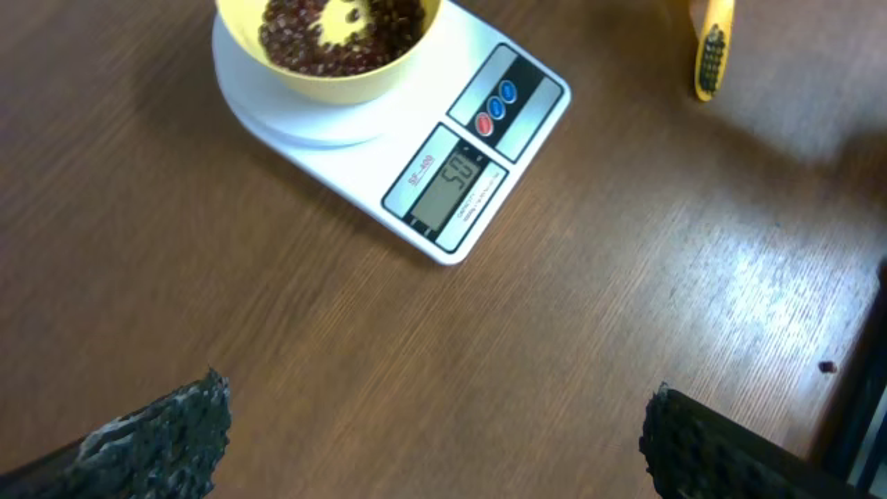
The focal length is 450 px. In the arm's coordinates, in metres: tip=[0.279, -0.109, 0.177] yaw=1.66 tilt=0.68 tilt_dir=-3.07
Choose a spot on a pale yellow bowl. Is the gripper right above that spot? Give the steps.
Pale yellow bowl: at (347, 89)
Going straight down, the gripper lands at: (436, 372)
Gap right in the picture ≈ -0.049 m
Gap up in the picture ≈ 0.146 m
Picture right, in the arm's axes = (cos(yaw), sin(yaw)) = (cos(1.66), sin(1.66)) = (-0.089, 0.996)
Picture up, in the arm's axes = (-sin(yaw), cos(yaw)) = (-0.996, -0.089)
Move = gap right × picture right + gap up × picture up = -0.049 × (-0.089, 0.996) + 0.146 × (-0.996, -0.089) = (-0.141, -0.062) m
Goal = tip + move = (0.279, -0.109) + (-0.141, -0.062) = (0.138, -0.171) m
Length of the move = √((-0.141)² + (-0.062)²) = 0.154 m
Lined up (within 0.02 m)? 0.154 ≥ 0.02, so no
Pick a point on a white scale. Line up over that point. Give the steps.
White scale: at (423, 153)
Going straight down, the gripper lands at: (436, 372)
Gap right in the picture ≈ -0.011 m
Gap up in the picture ≈ 0.135 m
Picture right, in the arm's axes = (cos(yaw), sin(yaw)) = (cos(1.66), sin(1.66)) = (-0.089, 0.996)
Picture up, in the arm's axes = (-sin(yaw), cos(yaw)) = (-0.996, -0.089)
Move = gap right × picture right + gap up × picture up = -0.011 × (-0.089, 0.996) + 0.135 × (-0.996, -0.089) = (-0.133, -0.023) m
Goal = tip + move = (0.279, -0.109) + (-0.133, -0.023) = (0.146, -0.132) m
Length of the move = √((-0.133)² + (-0.023)²) = 0.135 m
Lined up before moving (within 0.02 m)? 0.135 ≥ 0.02, so no
